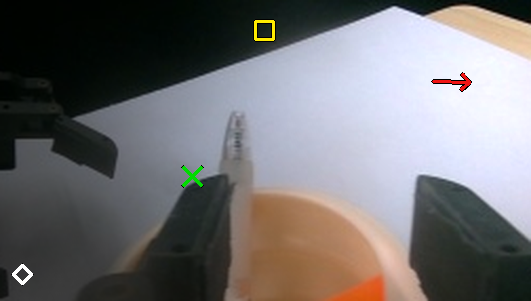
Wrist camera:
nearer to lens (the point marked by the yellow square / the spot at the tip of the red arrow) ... the spot at the tip of the red arrow
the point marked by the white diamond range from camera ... 29 cm
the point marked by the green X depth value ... 34 cm
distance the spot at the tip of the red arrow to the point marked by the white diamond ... 36 cm
